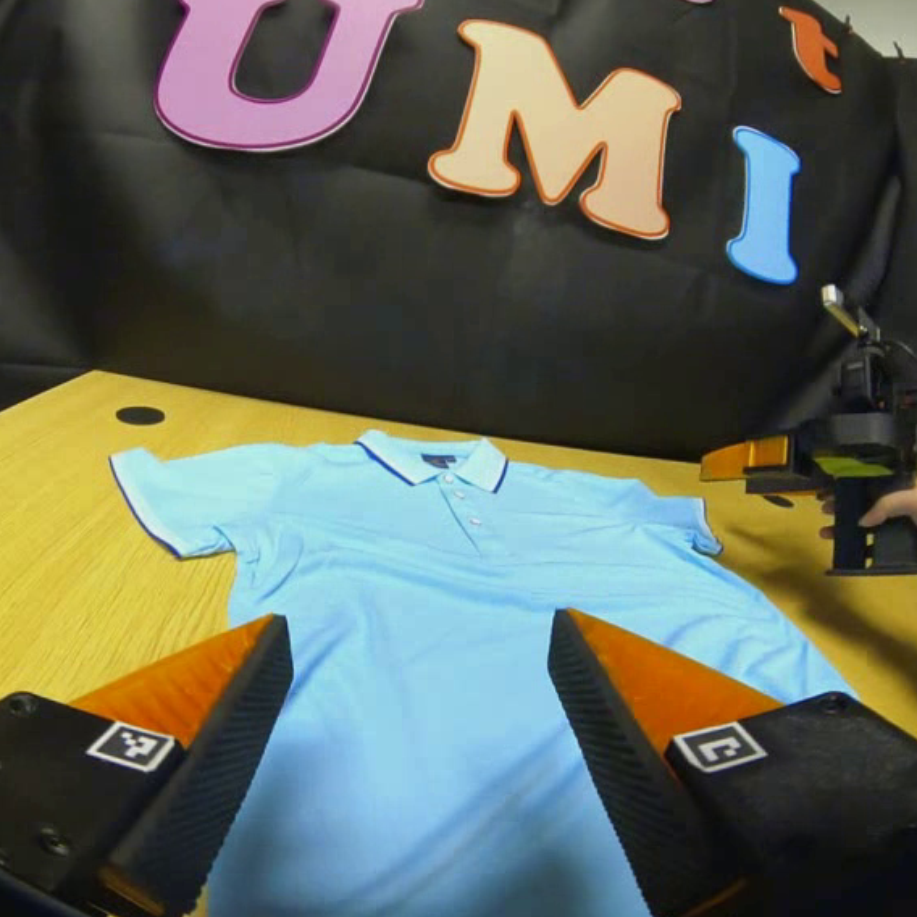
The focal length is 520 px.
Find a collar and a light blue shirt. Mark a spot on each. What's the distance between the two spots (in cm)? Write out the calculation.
Collar: pixel (481, 470), depth ≈ 52.9 cm
Light blue shirt: pixel (423, 567), depth ≈ 33.4 cm
Offset across the image ≈ 7.6 cm
Depth offset = 52.9 - 33.4 = 19.5 cm
Distance = √(offset across the image² + depth offset²) = √(7.6² + 19.5²) = 20.9 cm
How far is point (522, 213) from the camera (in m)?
0.572
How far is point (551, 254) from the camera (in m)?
0.592
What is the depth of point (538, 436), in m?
0.684
